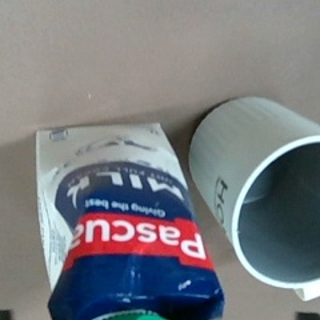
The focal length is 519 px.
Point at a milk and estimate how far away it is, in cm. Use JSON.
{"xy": [120, 277], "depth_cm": 14.3}
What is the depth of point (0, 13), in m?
0.281
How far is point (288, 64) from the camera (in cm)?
32.9
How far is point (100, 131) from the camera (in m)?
0.299
